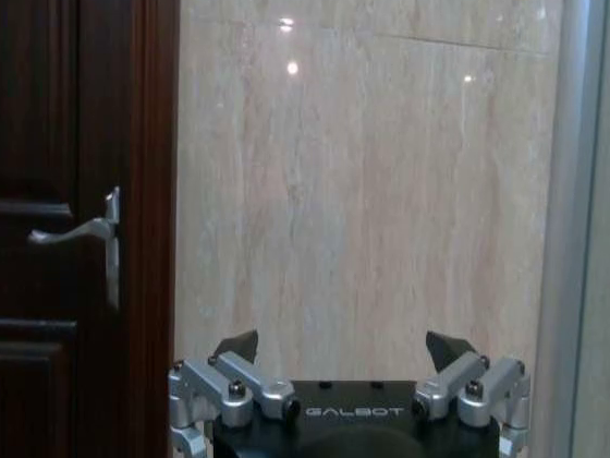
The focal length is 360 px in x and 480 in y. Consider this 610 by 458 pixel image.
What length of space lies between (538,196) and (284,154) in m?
0.368

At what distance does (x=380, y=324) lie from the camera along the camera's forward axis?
1.627ft

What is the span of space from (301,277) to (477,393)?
0.366m

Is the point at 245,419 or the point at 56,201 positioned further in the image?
the point at 56,201

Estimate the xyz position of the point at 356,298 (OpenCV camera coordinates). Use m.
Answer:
(0.075, 0.072, 0.493)

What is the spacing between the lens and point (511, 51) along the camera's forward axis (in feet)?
1.544

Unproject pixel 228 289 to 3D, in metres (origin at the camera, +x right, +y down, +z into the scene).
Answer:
(-0.103, 0.061, 0.488)

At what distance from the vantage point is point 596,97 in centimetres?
44.0

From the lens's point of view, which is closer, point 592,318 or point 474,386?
point 474,386

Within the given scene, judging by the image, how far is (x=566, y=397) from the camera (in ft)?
1.520

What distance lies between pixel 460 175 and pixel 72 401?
2.195 ft

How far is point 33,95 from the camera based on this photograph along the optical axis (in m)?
0.567

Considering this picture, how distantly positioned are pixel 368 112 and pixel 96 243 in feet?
1.489

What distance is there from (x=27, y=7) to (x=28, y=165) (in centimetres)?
18.0

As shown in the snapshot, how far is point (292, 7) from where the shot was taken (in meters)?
0.463

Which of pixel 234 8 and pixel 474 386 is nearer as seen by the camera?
pixel 474 386

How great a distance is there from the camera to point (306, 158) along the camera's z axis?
0.477 metres

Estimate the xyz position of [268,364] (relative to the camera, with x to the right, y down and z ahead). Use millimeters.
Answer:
(-49, 142, 498)

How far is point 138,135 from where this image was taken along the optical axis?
45.5cm

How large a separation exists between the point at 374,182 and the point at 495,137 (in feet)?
0.590

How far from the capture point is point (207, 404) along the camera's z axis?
151 mm
